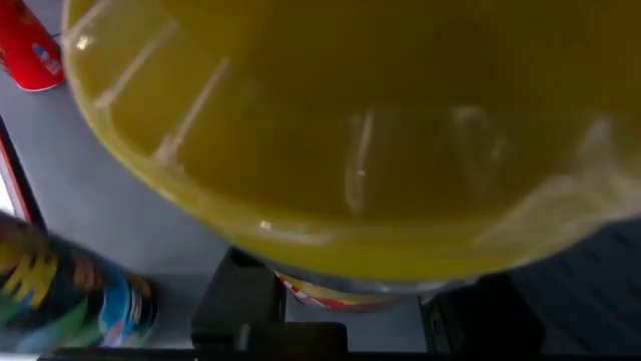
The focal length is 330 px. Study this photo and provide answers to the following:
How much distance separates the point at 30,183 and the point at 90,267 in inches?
8.15

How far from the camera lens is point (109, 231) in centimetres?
30.1

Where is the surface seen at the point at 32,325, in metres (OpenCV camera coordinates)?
(-0.140, 0.069, 0.162)

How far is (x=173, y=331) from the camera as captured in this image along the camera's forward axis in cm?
25.4

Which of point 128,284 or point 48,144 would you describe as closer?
point 128,284

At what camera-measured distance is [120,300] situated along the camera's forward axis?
0.719ft

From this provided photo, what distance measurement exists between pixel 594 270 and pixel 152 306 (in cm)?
30.9

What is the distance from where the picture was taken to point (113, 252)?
29.0cm

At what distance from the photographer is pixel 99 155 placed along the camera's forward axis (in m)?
0.347

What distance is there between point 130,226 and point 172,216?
3.8cm

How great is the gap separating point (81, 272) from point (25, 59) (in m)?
0.307

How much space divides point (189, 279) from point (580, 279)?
11.22 inches

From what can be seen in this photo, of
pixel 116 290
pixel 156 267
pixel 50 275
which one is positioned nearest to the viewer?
pixel 50 275

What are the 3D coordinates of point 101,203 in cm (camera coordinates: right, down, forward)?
(-20.8, 1.9, 31.6)

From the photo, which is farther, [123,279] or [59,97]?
[59,97]

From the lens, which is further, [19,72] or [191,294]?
[19,72]

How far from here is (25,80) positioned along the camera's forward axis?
0.375 m

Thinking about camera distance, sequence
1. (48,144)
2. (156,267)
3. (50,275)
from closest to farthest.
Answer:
(50,275) → (156,267) → (48,144)

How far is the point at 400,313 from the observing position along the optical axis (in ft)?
0.831

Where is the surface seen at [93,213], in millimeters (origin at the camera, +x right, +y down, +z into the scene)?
(-212, 28, 311)

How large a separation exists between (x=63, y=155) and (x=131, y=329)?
22.5cm

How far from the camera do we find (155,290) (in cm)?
27.1

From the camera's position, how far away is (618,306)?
203 mm
